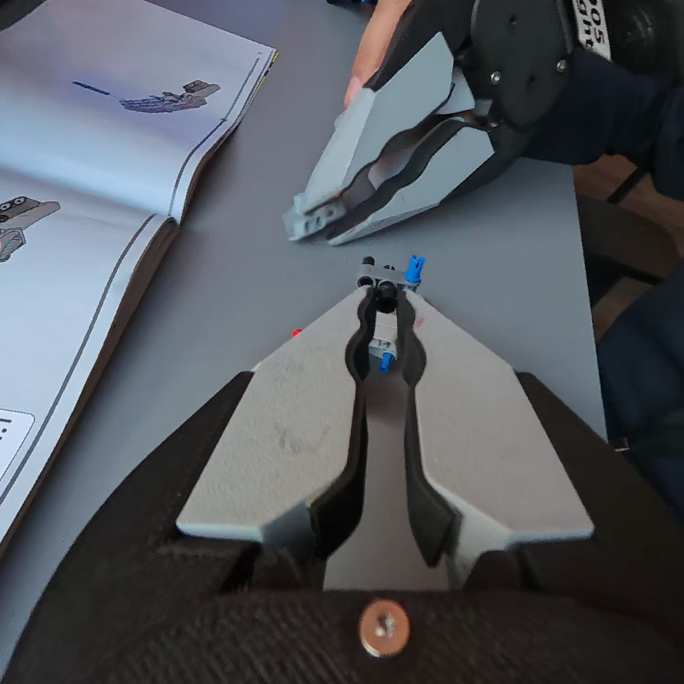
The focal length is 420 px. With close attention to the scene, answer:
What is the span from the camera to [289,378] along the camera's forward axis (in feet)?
0.314

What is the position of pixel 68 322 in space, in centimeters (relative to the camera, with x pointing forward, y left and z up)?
(16.1, 9.3, 0.7)

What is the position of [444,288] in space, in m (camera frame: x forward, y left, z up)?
(0.230, -0.059, 0.030)

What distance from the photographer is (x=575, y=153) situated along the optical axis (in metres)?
0.334

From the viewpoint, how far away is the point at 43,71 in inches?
9.06

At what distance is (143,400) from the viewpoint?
166mm

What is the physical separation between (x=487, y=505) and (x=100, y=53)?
0.320 m

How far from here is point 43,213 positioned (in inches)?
6.91

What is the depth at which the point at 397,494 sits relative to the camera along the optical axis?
167 mm

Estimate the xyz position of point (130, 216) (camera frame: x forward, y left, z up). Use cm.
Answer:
(18.6, 8.5, 5.2)

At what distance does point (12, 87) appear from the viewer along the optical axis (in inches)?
8.17

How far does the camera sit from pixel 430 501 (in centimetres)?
6.9

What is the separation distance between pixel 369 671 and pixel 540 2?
0.256 metres

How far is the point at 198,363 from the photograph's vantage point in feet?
0.583
